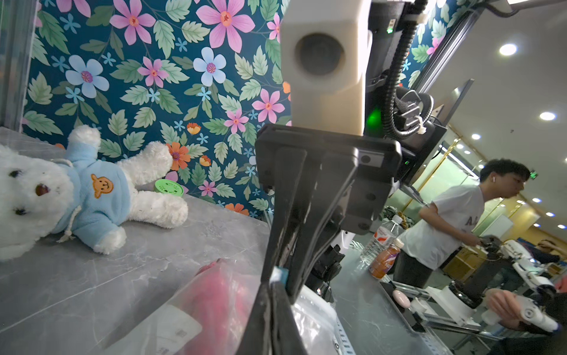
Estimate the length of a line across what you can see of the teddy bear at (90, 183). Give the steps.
Physical size ≈ 21.0 cm
Opposite edges: (87, 126), (94, 251)
Apparent size = sqrt((94 - 87)^2 + (251 - 126)^2) = 125 px
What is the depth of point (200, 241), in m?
0.482
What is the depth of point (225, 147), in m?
0.645
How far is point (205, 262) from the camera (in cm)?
43.7
